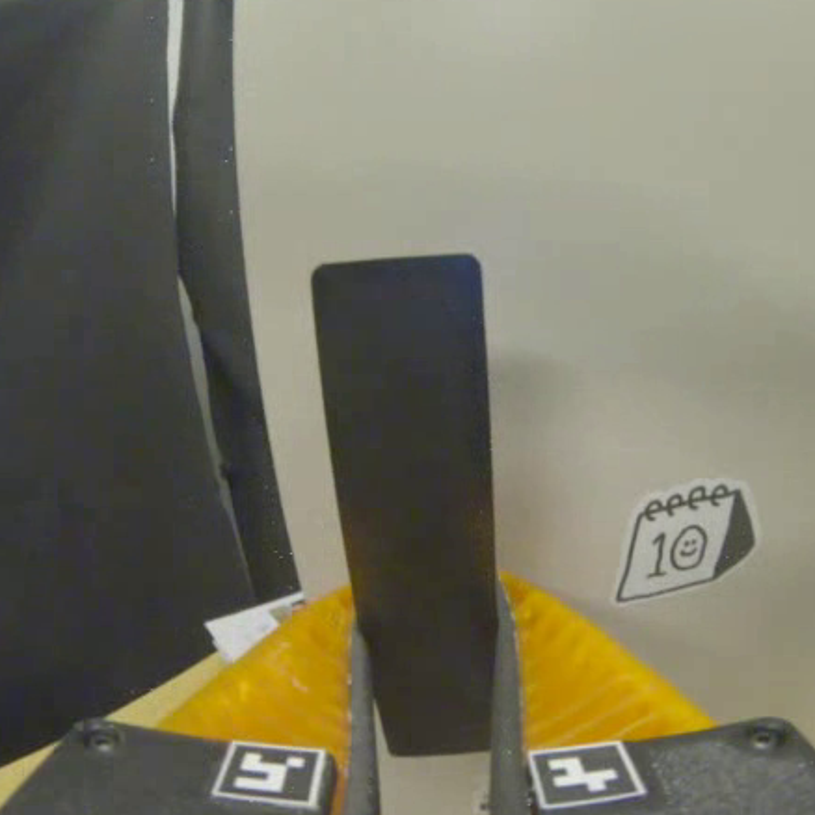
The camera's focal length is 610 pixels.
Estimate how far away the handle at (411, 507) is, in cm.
12.0
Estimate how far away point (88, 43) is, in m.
0.931
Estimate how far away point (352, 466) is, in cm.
11.6
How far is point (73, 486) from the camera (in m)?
0.960
